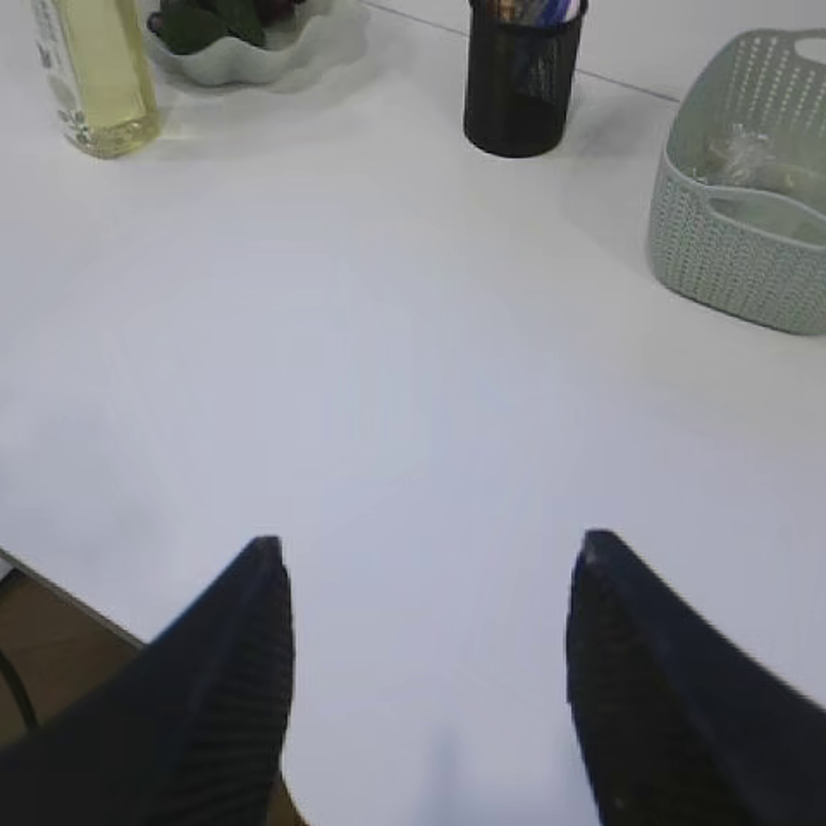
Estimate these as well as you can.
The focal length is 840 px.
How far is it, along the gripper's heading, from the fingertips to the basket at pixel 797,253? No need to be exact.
351 mm
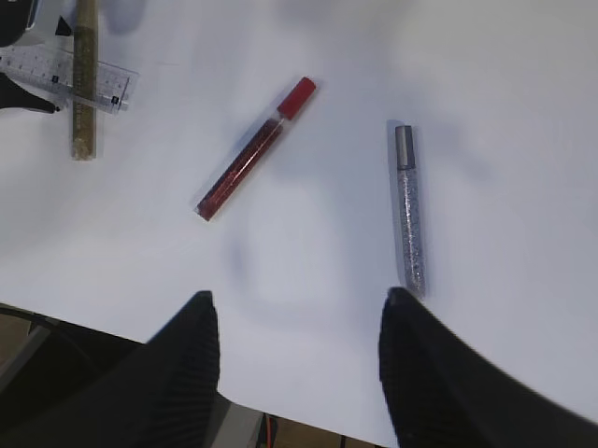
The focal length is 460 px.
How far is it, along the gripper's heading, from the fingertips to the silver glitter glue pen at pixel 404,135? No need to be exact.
229 mm
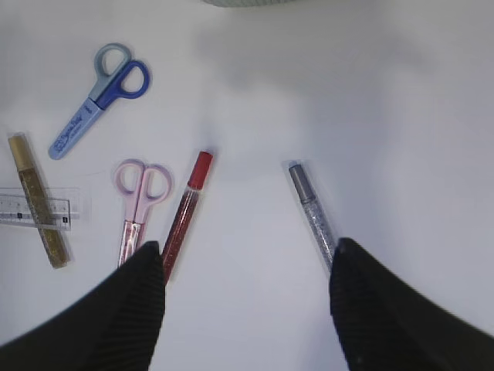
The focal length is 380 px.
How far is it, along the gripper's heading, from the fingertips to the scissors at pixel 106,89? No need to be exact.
244 mm
